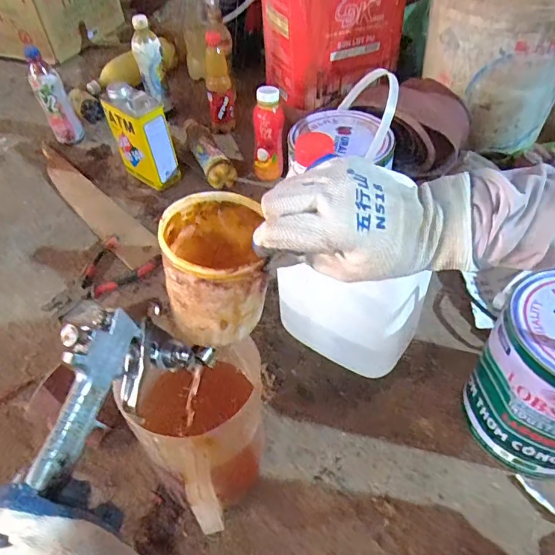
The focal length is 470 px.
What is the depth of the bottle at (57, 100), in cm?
103.3
